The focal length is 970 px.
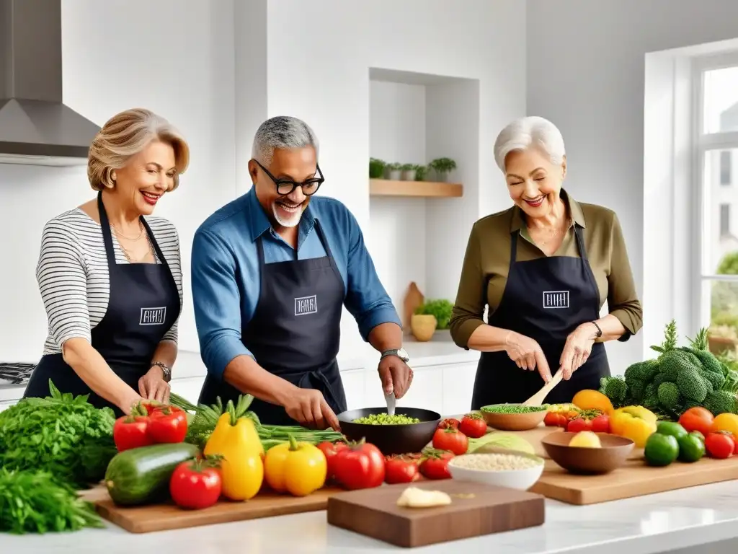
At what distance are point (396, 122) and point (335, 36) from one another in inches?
33.3

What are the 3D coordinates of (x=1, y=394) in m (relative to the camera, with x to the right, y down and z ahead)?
(-1.32, 0.42, 3.47)

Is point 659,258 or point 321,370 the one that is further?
point 659,258

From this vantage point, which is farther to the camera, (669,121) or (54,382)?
(669,121)

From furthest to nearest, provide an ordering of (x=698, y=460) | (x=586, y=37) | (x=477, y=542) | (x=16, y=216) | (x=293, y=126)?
1. (x=586, y=37)
2. (x=16, y=216)
3. (x=293, y=126)
4. (x=698, y=460)
5. (x=477, y=542)

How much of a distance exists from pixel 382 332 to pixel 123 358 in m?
0.72

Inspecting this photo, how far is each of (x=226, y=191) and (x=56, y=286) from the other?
2.39m

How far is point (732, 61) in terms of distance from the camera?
466 centimetres

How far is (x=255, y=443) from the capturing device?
1.83 m

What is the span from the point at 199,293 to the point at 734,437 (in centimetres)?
134

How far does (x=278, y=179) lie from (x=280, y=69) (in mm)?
2263

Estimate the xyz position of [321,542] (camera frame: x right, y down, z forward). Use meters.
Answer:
(-0.08, 0.44, 1.60)

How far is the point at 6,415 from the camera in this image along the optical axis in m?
1.99

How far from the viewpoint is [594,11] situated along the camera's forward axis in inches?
199

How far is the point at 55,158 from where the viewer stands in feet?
12.4

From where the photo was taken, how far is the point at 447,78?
531 centimetres

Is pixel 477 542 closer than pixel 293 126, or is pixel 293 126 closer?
pixel 477 542

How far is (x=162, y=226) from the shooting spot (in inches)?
109

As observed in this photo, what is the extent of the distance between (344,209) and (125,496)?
130 cm

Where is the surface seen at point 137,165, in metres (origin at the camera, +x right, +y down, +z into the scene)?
(-0.61, -0.29, 2.56)

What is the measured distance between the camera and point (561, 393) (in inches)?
117

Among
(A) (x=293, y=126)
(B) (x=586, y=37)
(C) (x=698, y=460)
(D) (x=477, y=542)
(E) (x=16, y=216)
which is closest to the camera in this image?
(D) (x=477, y=542)

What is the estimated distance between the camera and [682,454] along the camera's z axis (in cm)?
210
